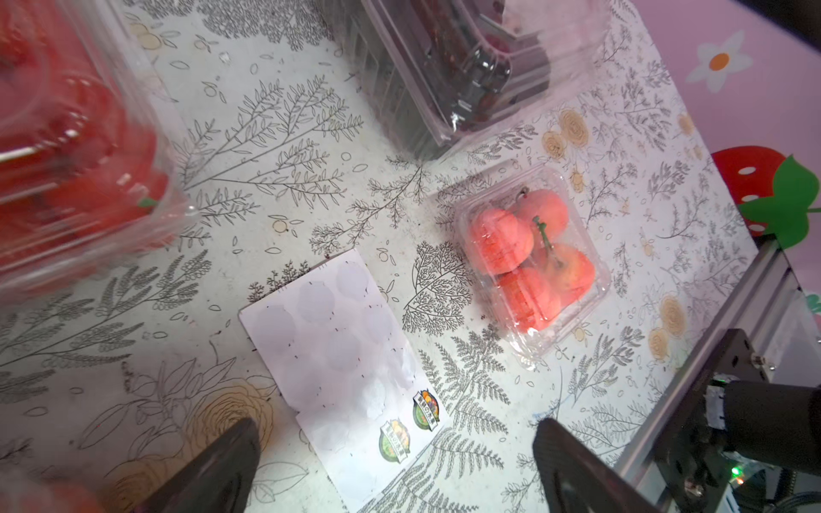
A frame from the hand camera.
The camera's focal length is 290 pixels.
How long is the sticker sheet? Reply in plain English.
I'd guess 11.8 cm.
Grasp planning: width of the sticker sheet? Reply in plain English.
I'd estimate 7.0 cm.
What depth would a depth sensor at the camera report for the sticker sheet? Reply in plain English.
That's 16.2 cm.
